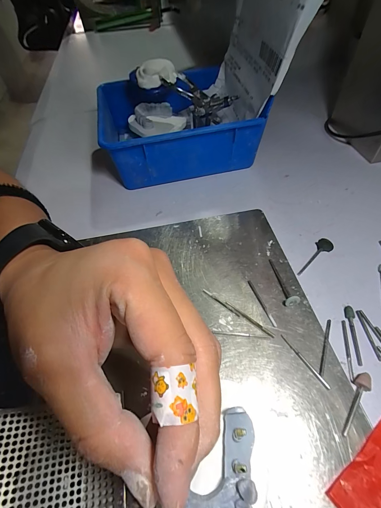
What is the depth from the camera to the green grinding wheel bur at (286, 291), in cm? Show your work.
Edges: (268, 259), (300, 302)
Actual span across the line of sight ≈ 4.4 cm
Span in the image = √((300 - 268)² + (302 - 259)²) = 54 px
Focal length ≈ 260 px
Depth = focal length · actual span / span in the image = 260 · 4.4 / 54 = 21.2 cm
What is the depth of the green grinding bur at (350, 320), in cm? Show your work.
Edges: (347, 305), (361, 366)
Actual span across the line of sight ≈ 4.6 cm
Span in the image = √((361 - 347)² + (366 - 305)²) = 63 px
Depth = focal length · actual span / span in the image = 260 · 4.6 / 63 = 19.0 cm
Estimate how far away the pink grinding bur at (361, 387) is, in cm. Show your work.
Edges: (359, 373), (346, 436)
Actual span across the line of sight ≈ 4.0 cm
Span in the image = √((359 - 346)² + (436 - 373)²) = 64 px
Depth = focal length · actual span / span in the image = 260 · 4.0 / 64 = 16.2 cm
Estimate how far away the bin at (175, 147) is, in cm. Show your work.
Edges: (97, 126), (265, 126)
Actual span across the line of sight ≈ 20.4 cm
Span in the image = 265 - 97 = 168 px
Depth = focal length · actual span / span in the image = 260 · 20.4 / 168 = 31.6 cm
